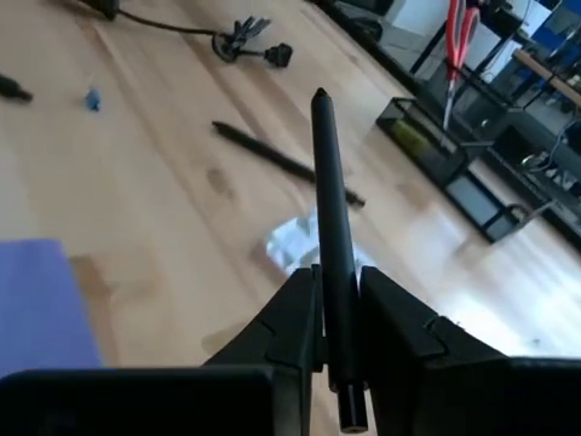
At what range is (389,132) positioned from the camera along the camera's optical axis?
49.0 centimetres

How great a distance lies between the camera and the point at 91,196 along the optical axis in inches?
8.76

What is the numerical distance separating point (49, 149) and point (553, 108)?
11.523 ft

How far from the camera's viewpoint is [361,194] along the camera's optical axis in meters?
0.36

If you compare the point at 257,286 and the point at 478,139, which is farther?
the point at 478,139

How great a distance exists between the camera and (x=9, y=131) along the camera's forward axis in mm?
227

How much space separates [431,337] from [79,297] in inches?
6.50

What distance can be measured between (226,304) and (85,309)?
70 mm

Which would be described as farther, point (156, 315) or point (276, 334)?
point (156, 315)

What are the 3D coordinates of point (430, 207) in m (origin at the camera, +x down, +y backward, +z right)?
(-0.011, -0.414, 0.148)

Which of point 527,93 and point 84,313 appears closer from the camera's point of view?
point 84,313

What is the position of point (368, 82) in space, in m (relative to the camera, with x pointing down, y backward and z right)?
(-0.206, -0.598, 0.119)

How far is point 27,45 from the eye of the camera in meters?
0.28

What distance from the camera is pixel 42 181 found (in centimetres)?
21.5

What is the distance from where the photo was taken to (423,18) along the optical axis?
4.86m

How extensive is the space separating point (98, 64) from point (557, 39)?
3643 millimetres

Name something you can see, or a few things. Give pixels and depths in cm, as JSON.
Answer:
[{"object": "slim black pen", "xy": [327, 230], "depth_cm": 11.4}]

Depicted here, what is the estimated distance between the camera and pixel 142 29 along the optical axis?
380 millimetres
